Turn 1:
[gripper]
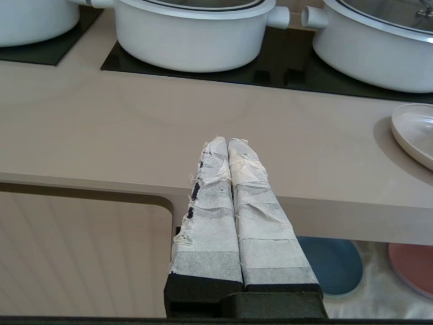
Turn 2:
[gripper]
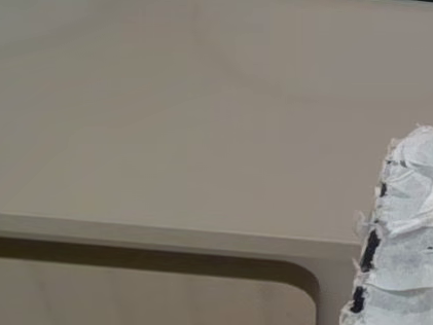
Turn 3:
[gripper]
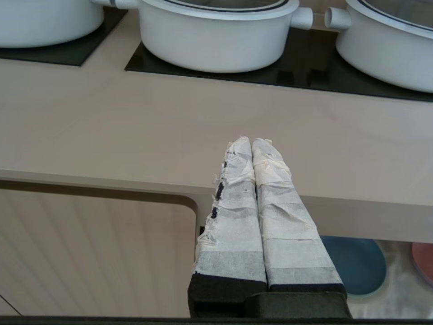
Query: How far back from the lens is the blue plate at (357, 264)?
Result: Approximately 0.761 m
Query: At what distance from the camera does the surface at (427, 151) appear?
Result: Approximately 0.456 m
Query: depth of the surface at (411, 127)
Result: Approximately 0.500 m
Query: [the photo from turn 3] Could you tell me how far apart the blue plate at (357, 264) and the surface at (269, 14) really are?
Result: Approximately 0.644 m
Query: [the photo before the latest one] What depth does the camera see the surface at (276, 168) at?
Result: Approximately 0.402 m
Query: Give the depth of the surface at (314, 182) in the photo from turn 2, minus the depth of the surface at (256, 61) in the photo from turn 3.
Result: -0.182 m
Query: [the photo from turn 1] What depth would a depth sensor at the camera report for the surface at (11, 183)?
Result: Approximately 0.361 m
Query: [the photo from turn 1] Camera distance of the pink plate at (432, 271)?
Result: Approximately 0.801 m
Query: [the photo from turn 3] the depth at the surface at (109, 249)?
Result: Approximately 0.464 m
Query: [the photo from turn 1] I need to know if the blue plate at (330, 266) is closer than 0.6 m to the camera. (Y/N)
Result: N
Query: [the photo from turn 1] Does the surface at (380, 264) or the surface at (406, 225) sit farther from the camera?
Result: The surface at (380, 264)
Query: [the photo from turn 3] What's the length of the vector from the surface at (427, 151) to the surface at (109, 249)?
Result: Approximately 0.523 m
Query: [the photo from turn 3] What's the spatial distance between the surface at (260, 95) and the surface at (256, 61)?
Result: Approximately 0.083 m
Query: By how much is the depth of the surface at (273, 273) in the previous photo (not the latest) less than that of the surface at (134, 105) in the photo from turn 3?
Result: 0.098 m
